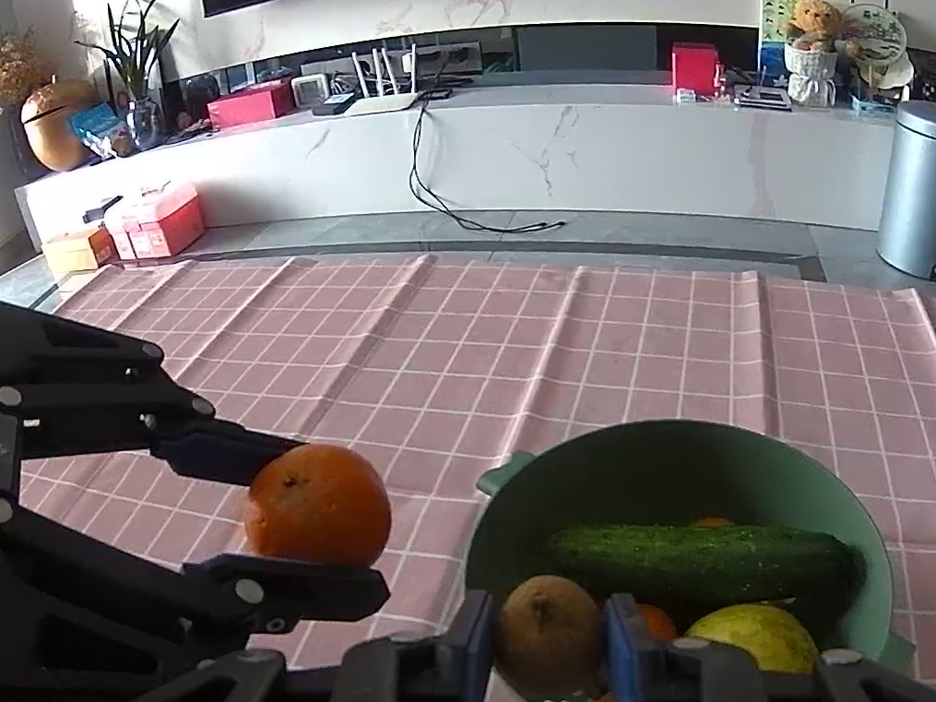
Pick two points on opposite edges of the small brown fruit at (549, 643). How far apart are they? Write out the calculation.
Actual span: about 2.5 cm
Opposite edges: (547, 574), (551, 697)
Span in pixels = sqrt((551 - 547)^2 + (697 - 574)^2) = 123 px
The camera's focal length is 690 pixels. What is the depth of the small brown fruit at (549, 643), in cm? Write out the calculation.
Depth = focal length * actual span / span in pixels = 690 * 2.5 / 123 = 14.0 cm
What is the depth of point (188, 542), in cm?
42.9
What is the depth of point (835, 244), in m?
1.596
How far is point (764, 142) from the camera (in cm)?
156.2
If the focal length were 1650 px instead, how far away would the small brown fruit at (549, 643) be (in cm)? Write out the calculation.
Depth = focal length * actual span / span in pixels = 1650 * 2.5 / 123 = 33.5 cm
